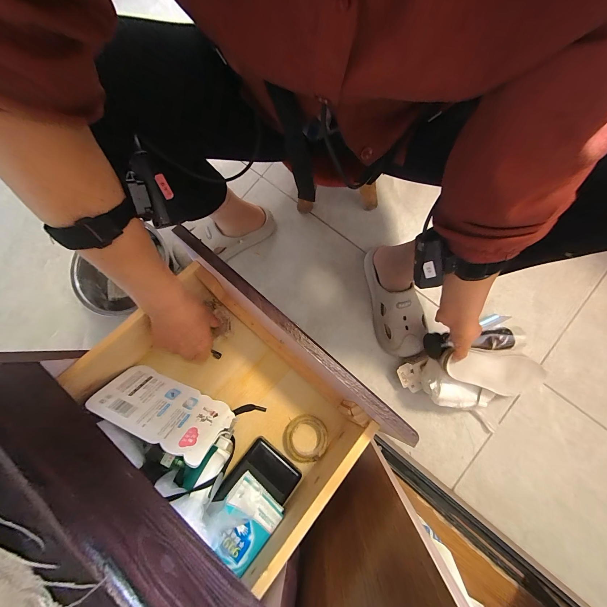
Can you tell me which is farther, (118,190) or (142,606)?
(118,190)

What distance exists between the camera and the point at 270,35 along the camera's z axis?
177mm

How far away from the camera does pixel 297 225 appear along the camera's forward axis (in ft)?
2.111

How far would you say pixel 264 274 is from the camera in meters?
0.635

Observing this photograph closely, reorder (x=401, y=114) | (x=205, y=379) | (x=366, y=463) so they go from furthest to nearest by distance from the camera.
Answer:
1. (x=205, y=379)
2. (x=366, y=463)
3. (x=401, y=114)

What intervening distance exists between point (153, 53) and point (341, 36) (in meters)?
0.264

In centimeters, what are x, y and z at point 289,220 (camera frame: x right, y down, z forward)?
(-3.4, -20.6, 64.5)

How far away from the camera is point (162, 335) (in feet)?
1.082

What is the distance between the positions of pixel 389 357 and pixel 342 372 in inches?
13.35

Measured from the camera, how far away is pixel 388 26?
160 mm

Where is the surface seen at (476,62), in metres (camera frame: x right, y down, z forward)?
(0.113, -0.158, 0.170)

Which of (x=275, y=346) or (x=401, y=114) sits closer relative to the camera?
(x=401, y=114)

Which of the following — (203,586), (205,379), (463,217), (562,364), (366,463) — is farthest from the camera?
(562,364)

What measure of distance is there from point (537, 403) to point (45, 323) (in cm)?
110.7

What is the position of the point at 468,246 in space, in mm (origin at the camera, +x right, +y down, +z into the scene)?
(182, -63, 286)

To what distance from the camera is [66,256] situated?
63.6cm

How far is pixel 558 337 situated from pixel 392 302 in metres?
0.393

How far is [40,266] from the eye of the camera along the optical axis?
2.054 feet

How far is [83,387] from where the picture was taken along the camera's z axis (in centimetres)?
34.0

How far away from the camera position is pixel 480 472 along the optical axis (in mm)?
531

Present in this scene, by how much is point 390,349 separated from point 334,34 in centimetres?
49.5

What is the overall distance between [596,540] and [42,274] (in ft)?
4.319
